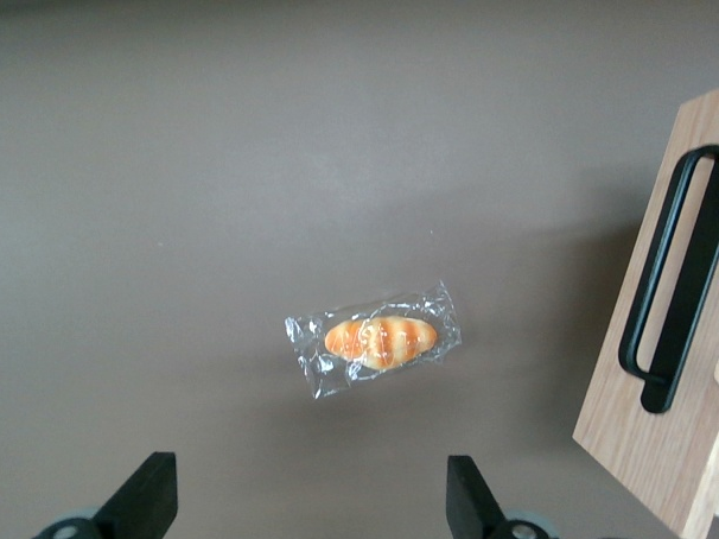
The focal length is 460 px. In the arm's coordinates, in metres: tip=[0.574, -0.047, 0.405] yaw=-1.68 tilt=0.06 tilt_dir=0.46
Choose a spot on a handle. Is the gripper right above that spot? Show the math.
Handle: pixel (691, 286)
Where the gripper would land: (340, 294)
Error right in the image ≈ 0.241 m
Error up in the image ≈ 0.034 m
Image right, in the arm's axes = (cos(yaw), sin(yaw)) = (cos(-1.68), sin(-1.68)) = (-0.109, -0.994)
Image up, in the arm's axes = (-sin(yaw), cos(yaw)) = (0.994, -0.109)
Move = error right · image right + error up · image up = 0.241 · (-0.109, -0.994) + 0.034 · (0.994, -0.109) = (0.008, -0.243) m
Target = tip + move = (0.574, -0.047) + (0.008, -0.243) = (0.582, -0.290) m
Distance to move = √(0.008² + (-0.243)²) = 0.243 m
Lined up (within 0.02 m)? 0.243 ≥ 0.02, so no
